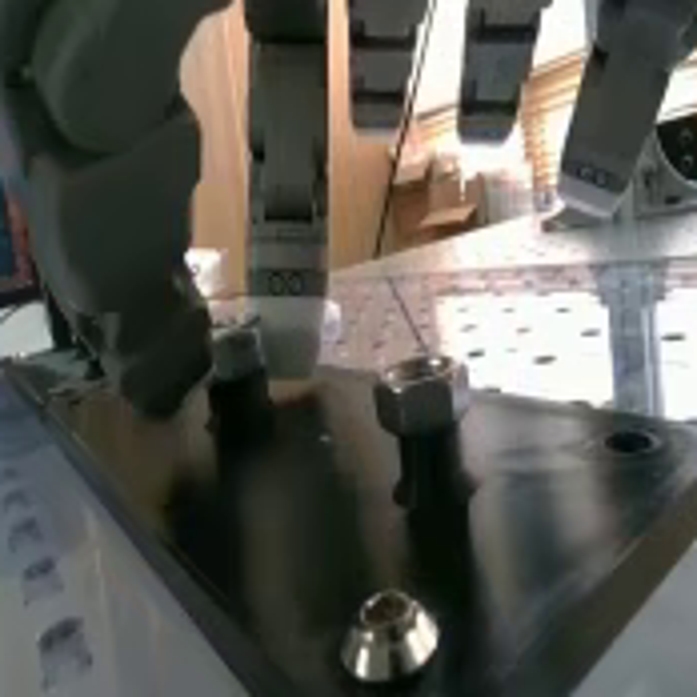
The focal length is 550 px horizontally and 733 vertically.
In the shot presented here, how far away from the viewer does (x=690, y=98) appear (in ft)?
7.015

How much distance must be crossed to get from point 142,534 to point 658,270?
8.96 inches

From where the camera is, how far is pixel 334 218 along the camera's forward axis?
330.0cm

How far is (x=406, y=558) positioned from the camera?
0.071m

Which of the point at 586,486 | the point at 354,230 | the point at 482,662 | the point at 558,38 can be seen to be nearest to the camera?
the point at 482,662

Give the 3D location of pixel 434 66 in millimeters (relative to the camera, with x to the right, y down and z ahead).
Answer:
(556, -1377, 3462)

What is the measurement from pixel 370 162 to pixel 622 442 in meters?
3.497

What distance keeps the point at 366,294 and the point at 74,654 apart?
0.964 ft

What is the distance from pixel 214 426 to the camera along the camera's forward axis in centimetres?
13.7

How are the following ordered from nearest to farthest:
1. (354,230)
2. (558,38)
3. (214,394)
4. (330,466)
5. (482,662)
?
(482,662) < (330,466) < (214,394) < (558,38) < (354,230)

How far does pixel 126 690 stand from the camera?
7.2cm

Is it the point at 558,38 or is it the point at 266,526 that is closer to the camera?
the point at 266,526

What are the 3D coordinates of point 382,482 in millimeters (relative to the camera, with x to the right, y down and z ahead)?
(6, 17, 91)

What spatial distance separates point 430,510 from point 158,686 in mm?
40

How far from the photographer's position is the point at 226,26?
283.9cm

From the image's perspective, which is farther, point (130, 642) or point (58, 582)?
point (58, 582)

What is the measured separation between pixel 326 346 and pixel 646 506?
174mm

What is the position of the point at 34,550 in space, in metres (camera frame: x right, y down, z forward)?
(-0.064, 0.031, 0.115)

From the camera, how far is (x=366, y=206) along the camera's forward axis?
345.1 cm

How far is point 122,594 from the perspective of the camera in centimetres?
9.2

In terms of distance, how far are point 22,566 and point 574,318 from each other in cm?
17.1

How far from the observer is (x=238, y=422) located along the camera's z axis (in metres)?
0.134

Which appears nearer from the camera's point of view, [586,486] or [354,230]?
[586,486]
